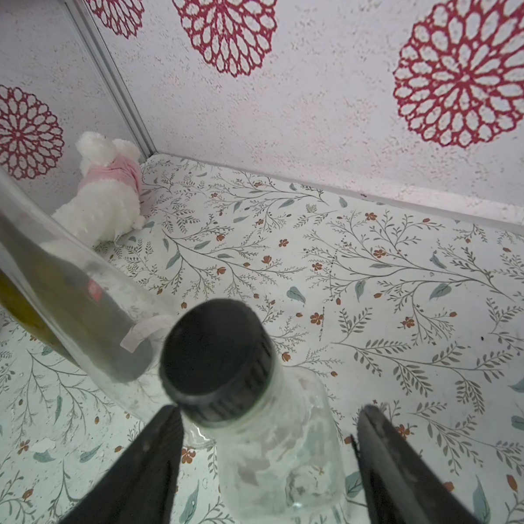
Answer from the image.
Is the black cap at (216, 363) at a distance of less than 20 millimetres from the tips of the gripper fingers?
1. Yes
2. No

2. No

